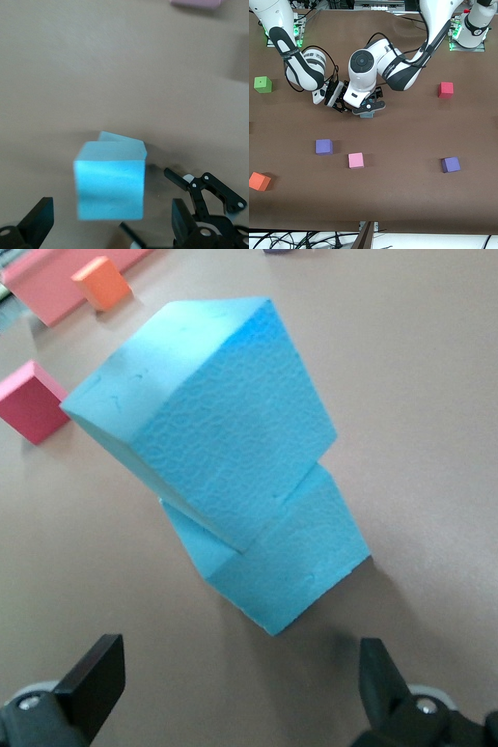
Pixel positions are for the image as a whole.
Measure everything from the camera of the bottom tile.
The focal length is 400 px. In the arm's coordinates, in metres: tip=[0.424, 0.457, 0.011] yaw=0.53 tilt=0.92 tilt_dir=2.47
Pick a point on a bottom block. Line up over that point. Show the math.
Bottom block: pixel (291, 559)
Where the gripper would land: (268, 661)
Gap right in the picture: about 0.027 m
Gap up in the picture: about 0.025 m
Picture right, in the arm's axes = (cos(yaw), sin(yaw)) = (cos(0.53), sin(0.53)) = (0.863, 0.506)
Picture up, in the arm's axes = (-sin(yaw), cos(yaw)) = (-0.506, 0.863)
Move = gap right * picture right + gap up * picture up = 0.027 * (0.863, 0.506) + 0.025 * (-0.506, 0.863) = (0.011, 0.035) m
New position = tip + move = (0.424, 0.457) + (0.011, 0.035) = (0.435, 0.492) m
Length of the move = sqrt(0.011^2 + 0.035^2) = 0.037 m
Lined up already (within 0.02 m)? 0.037 >= 0.02, so no
